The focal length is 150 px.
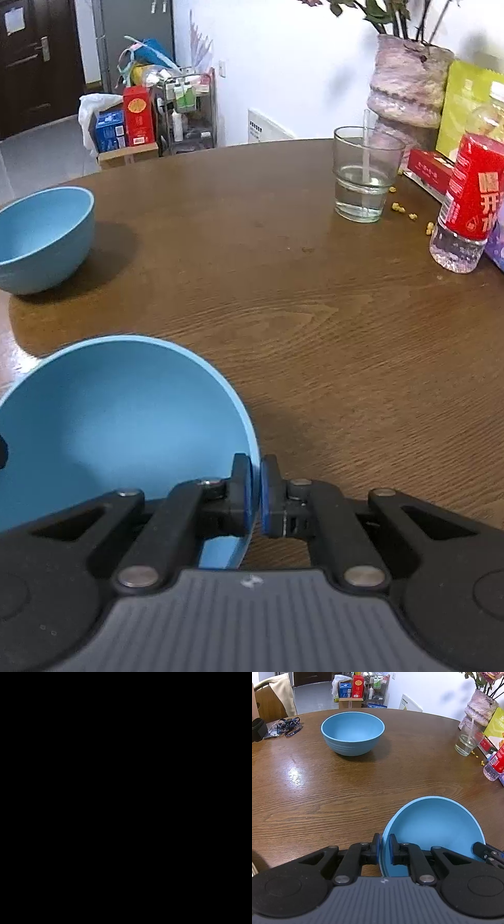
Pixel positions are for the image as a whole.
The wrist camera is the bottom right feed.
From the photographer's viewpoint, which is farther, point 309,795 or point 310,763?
point 310,763

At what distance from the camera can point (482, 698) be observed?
377 millimetres

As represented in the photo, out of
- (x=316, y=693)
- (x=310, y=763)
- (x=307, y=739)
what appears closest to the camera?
(x=310, y=763)

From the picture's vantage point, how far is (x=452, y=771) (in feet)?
1.247

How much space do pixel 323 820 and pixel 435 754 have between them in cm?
36.4

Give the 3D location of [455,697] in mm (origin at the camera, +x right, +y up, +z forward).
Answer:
(468, 632, 639)

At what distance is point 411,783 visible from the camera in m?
0.328

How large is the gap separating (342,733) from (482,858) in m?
0.410

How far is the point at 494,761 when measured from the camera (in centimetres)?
35.2

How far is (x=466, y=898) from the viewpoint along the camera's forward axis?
3.9cm

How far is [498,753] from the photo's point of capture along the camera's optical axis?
13.03 inches

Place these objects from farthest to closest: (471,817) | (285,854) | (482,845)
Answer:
(285,854) > (471,817) > (482,845)

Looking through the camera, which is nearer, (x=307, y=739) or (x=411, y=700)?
(x=307, y=739)

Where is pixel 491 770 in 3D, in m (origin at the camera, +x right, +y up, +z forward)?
(0.383, 0.097, 0.372)

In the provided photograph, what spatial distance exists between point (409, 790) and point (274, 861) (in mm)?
312

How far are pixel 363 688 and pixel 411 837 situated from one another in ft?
6.073

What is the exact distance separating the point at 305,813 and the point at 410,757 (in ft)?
0.970

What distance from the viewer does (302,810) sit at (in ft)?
0.836

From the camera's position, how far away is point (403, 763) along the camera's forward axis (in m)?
0.360

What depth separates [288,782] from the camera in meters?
0.284

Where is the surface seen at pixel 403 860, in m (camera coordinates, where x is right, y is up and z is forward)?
(0.018, -0.045, 0.095)

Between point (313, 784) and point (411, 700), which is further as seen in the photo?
point (411, 700)

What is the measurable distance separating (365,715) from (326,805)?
259mm
